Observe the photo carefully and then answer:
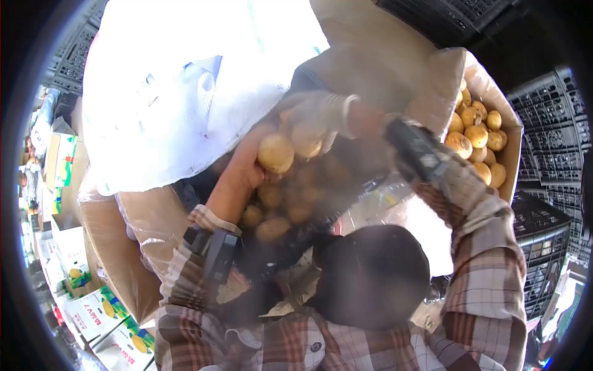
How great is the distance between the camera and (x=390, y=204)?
30.6cm

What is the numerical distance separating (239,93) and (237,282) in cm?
61.2

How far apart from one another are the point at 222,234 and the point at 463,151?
47.1 centimetres

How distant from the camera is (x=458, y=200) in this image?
159mm

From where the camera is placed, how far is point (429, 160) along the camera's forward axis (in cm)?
15.3

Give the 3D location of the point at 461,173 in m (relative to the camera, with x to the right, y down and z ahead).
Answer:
(0.172, -0.026, 0.159)

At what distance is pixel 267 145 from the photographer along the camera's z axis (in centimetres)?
28.7

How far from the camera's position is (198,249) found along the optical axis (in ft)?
0.70

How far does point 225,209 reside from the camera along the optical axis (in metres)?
0.25

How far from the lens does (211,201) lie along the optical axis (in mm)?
251

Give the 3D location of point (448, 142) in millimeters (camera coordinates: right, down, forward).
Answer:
(315, -120, 322)

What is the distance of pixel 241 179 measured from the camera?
275 millimetres

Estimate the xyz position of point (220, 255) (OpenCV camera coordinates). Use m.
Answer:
(-0.102, 0.069, 0.199)

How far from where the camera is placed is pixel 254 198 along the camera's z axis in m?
0.49
